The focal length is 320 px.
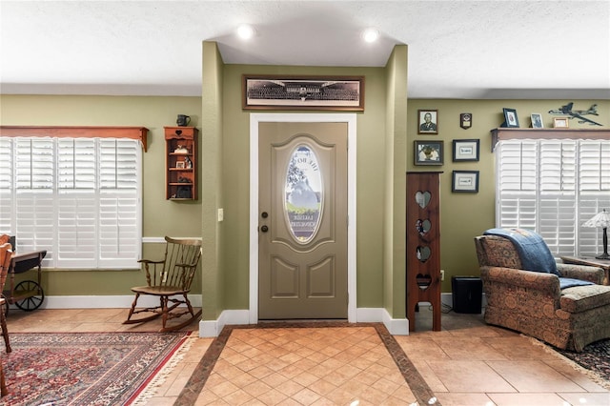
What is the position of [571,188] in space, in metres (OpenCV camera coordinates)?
(3.43, -0.19, 4.16)

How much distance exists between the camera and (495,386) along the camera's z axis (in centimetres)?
227

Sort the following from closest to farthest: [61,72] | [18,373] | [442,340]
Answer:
[18,373], [442,340], [61,72]

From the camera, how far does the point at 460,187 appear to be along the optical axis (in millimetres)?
4219

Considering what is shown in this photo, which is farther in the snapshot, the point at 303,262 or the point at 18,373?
the point at 303,262

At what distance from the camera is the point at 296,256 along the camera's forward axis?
3523 mm

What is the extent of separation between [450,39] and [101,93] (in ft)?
13.4

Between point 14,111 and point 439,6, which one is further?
point 14,111

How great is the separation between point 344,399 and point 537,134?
3967mm

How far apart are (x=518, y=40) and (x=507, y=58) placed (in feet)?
1.25

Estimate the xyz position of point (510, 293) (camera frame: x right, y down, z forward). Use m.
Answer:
(2.06, 0.90, 3.23)

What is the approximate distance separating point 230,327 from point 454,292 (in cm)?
268

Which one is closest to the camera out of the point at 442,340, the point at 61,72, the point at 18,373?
the point at 18,373

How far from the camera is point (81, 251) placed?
4.07 meters

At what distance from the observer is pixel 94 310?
4000 millimetres

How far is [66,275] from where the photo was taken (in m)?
4.06

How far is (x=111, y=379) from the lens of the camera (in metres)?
2.37

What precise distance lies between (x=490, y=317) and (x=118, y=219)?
4.49 metres

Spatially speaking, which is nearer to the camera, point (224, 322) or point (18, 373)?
point (18, 373)

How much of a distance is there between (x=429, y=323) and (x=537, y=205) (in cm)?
219

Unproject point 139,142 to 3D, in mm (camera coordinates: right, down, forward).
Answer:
(-2096, -767, 4090)

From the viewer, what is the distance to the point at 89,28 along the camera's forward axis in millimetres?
2801

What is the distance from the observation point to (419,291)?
324cm
